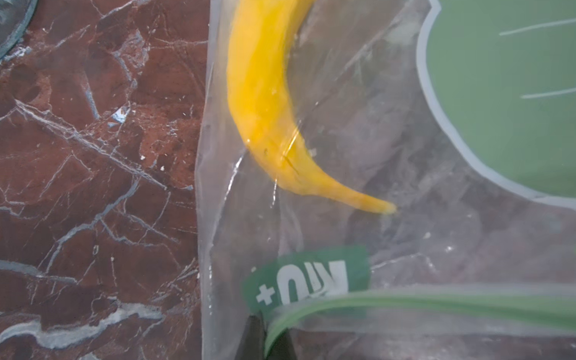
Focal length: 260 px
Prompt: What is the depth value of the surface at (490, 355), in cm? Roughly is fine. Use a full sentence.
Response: Relative to the camera, the surface at (490, 355) sits at a depth of 12 centimetres.

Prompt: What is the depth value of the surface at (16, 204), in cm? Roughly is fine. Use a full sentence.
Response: Relative to the camera, the surface at (16, 204) sits at a depth of 16 centimetres.

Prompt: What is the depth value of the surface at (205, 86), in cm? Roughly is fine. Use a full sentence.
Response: Relative to the camera, the surface at (205, 86) sits at a depth of 15 centimetres.

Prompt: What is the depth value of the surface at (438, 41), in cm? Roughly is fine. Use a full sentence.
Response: Relative to the camera, the surface at (438, 41) sits at a depth of 13 centimetres.

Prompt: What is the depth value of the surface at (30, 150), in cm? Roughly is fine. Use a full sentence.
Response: Relative to the camera, the surface at (30, 150) sits at a depth of 16 centimetres.

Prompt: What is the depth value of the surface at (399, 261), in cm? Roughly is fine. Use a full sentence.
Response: Relative to the camera, the surface at (399, 261) sits at a depth of 12 centimetres.

